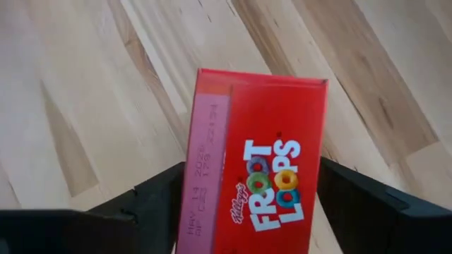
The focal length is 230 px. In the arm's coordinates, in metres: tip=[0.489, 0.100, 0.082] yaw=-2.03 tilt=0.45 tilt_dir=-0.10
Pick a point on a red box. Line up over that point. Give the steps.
Red box: at (253, 157)
Going straight down, the gripper lands at: (252, 167)
Error right in the picture ≈ 0.003 m
Error up in the picture ≈ 0.007 m
Picture right, in the arm's axes = (cos(yaw), sin(yaw)) = (cos(-2.03), sin(-2.03)) = (-0.443, -0.896)
Picture up, in the arm's axes = (-sin(yaw), cos(yaw)) = (0.896, -0.443)
Move = error right × picture right + error up × picture up = 0.003 × (-0.443, -0.896) + 0.007 × (0.896, -0.443) = (0.005, -0.006) m
Goal = tip + move = (0.489, 0.100) + (0.005, -0.006) = (0.494, 0.094) m
Length of the move = √(0.005² + (-0.006)²) = 0.008 m
Lined up to begin with (within 0.02 m)? 0.008 < 0.02, so yes
